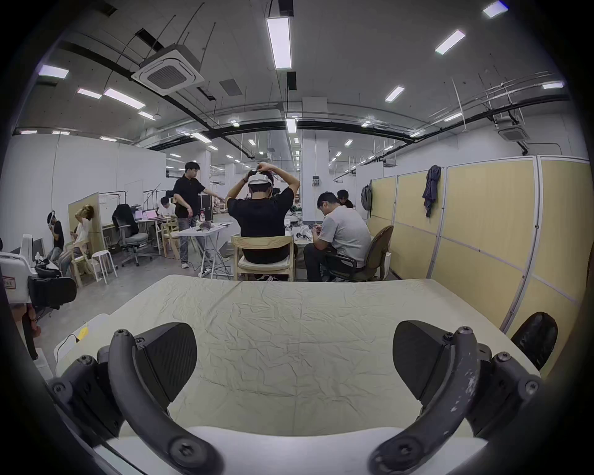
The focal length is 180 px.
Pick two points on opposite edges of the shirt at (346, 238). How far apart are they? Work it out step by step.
Physical size ~ 36.2 cm
Endpoints: (337, 251), (362, 218)
Size in the image = sqrt((362 - 337)**2 + (251 - 218)**2) = 41 px
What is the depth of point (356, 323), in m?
0.679
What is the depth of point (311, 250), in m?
1.602
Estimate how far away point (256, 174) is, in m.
1.273
